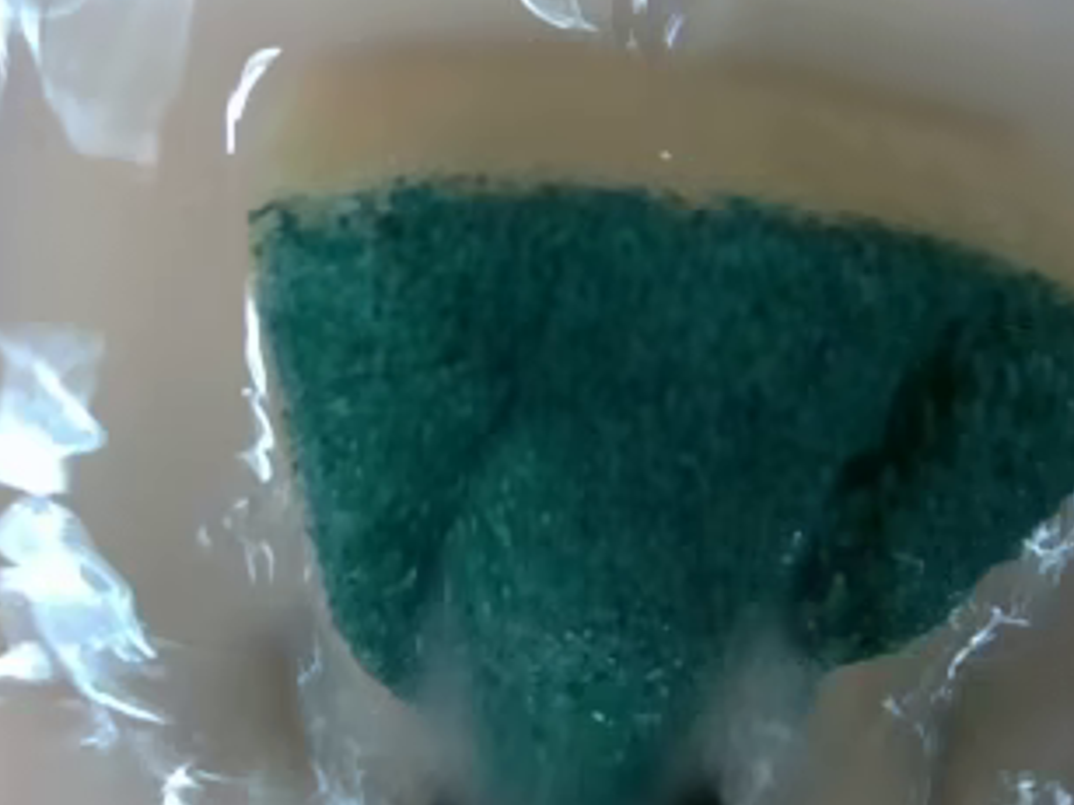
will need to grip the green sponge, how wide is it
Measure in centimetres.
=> 5.9 cm.
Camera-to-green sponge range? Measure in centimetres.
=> 8.6 cm.
